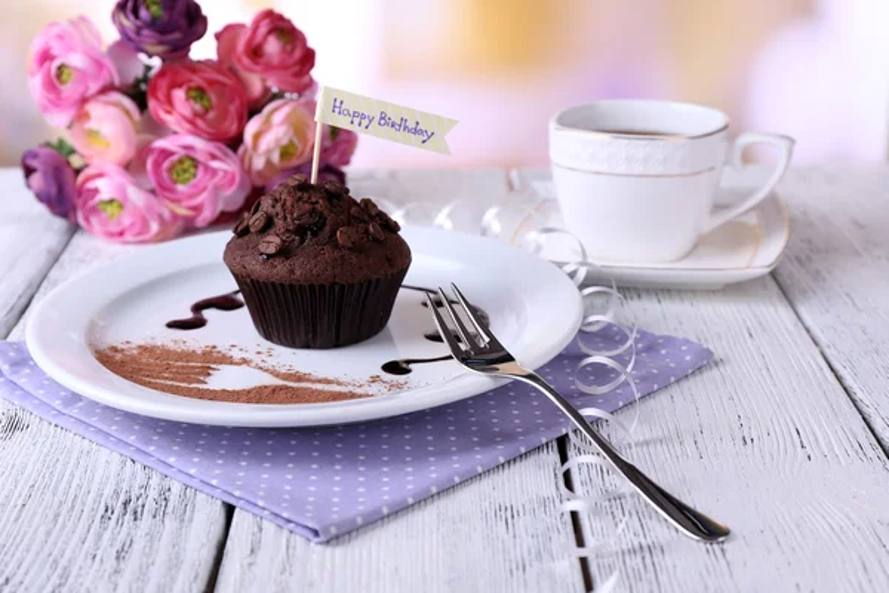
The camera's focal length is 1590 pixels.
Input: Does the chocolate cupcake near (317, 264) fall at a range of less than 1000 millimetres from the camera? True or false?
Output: True
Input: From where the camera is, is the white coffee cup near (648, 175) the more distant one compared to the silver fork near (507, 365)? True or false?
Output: True
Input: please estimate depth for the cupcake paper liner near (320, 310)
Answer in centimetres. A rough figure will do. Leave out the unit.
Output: 61
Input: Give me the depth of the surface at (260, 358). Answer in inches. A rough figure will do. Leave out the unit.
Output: 24
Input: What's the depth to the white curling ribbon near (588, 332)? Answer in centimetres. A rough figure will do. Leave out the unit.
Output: 63
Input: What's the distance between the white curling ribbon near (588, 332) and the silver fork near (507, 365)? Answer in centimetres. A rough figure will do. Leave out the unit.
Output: 9
